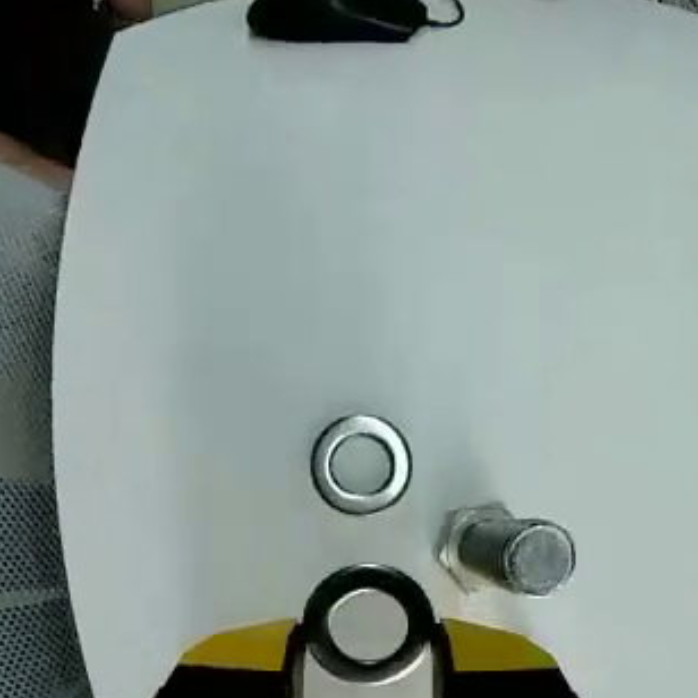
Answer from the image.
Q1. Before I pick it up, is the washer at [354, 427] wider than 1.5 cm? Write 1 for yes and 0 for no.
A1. 1

